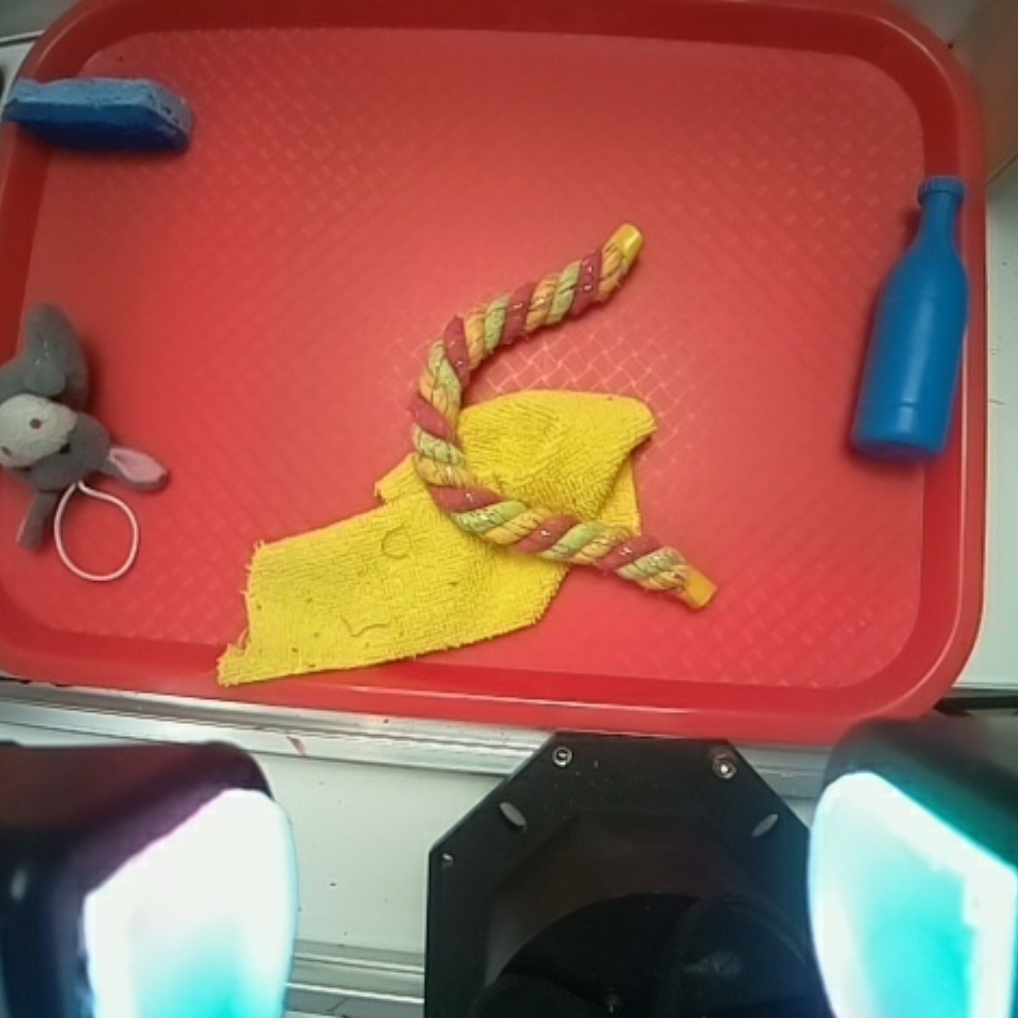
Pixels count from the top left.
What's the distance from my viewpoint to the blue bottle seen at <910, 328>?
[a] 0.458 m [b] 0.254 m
[b]
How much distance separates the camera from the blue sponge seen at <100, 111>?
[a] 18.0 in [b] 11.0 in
[b]
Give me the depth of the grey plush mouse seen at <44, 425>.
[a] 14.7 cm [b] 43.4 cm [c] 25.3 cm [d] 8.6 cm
[c]
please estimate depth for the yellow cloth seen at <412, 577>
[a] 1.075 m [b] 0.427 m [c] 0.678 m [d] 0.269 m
[d]
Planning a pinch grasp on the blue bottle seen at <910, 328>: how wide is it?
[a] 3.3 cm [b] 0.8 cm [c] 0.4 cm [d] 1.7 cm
[a]
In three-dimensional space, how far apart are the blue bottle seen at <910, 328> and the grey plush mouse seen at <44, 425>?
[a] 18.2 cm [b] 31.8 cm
[b]
